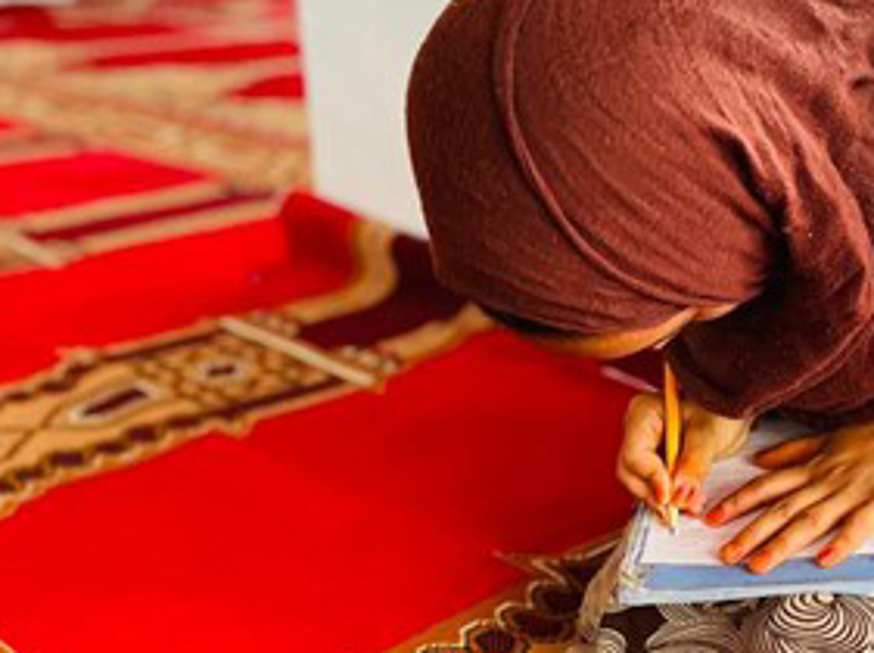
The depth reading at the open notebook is 1.4 meters.
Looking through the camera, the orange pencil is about 1.5 meters away.
